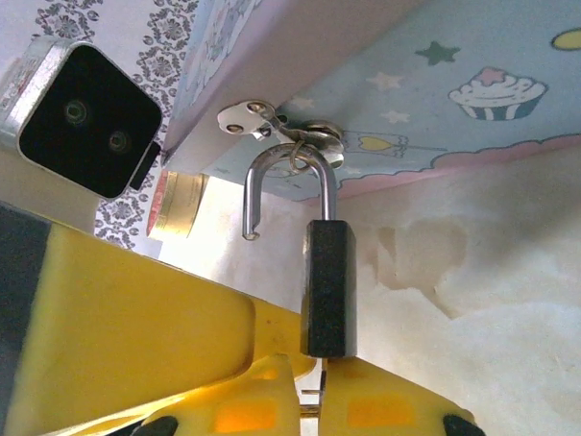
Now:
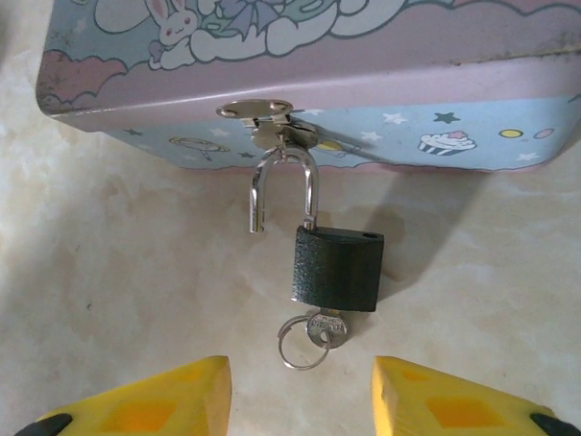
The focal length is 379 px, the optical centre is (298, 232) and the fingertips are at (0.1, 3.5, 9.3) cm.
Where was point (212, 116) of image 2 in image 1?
[232, 137]
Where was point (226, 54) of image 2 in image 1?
[212, 73]
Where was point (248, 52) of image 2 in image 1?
[220, 61]
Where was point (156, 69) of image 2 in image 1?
[190, 106]
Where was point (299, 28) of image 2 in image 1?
[243, 16]
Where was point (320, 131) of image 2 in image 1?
[339, 127]
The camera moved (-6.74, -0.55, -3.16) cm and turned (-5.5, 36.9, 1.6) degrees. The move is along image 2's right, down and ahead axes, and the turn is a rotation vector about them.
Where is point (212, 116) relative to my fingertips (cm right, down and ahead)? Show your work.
Match in image 1: (232, 137)
Lens distortion: small
Without the rotation = (232, 137) rotated by (5.5, -36.9, -1.6) degrees = (-122, 50)
Disparity in x = -122 - 212 = -334 px
Pixels from centre = -122 - 298 = -420 px
Depth = (focal length * move right - pixels from centre * move ahead) / disparity = (379 * (-6.74) - (-420) * (-3.16)) / (-334) = (-2554.46 - 1327.2) / (-334) = -3881.66 / (-334) = 11.6 cm
Right of the camera = (x - centre x) * depth / focal length = (212 - 298) * 11.6 / 379 = -2.6 cm
Down from the camera = (y - centre y) * depth / focal length = (116 - 232) * 11.6 / 379 = -3.6 cm
Offset = (right, down, depth) - fingertips = (-2.6, -3.6, 11.6) - (0.1, 3.5, 9.3) = (-2.7, -7.1, 2.3) cm
Would closing now pinch that exact spot? no
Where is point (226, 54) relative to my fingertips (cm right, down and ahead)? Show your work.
Match in image 1: (212, 73)
Lens distortion: small
Without the rotation = (212, 73) rotated by (5.5, -36.9, -1.6) degrees = (-180, -65)
Disparity in x = -180 - 226 = -406 px
Pixels from centre = -180 - 298 = -478 px
Depth = (focal length * move right - pixels from centre * move ahead) / disparity = (379 * (-6.74) - (-478) * (-3.16)) / (-406) = (-2554.46 - 1510.48) / (-406) = -4064.94 / (-406) = 10.0 cm
Right of the camera = (x - centre x) * depth / focal length = (226 - 298) * 10.0 / 379 = -1.9 cm
Down from the camera = (y - centre y) * depth / focal length = (54 - 232) * 10.0 / 379 = -4.7 cm
Offset = (right, down, depth) - fingertips = (-1.9, -4.7, 10.0) - (0.1, 3.5, 9.3) = (-2.0, -8.2, 0.7) cm
Would closing now pinch that exact spot? no
